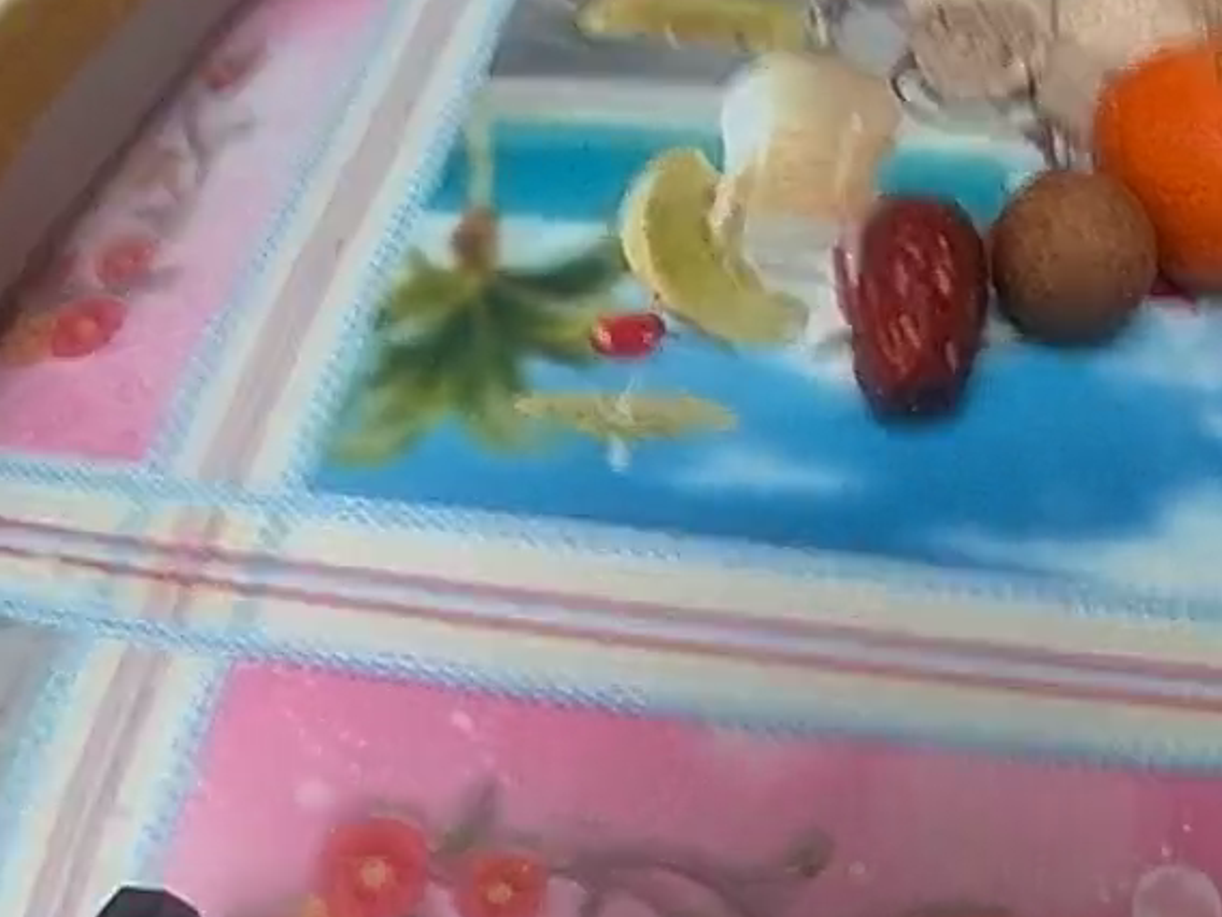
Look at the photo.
Measured horizontally, which side edge of the photo is a shorter distance from the red date: right or left?
=> right
If this image were projected onto a see-through screen, is the red date on the right or left for viewers on the projector's side?
=> right
Say the brown round fruit at (1076, 257) is blown rightward. Does it drift toward the edge or the middle of the image?
=> the edge
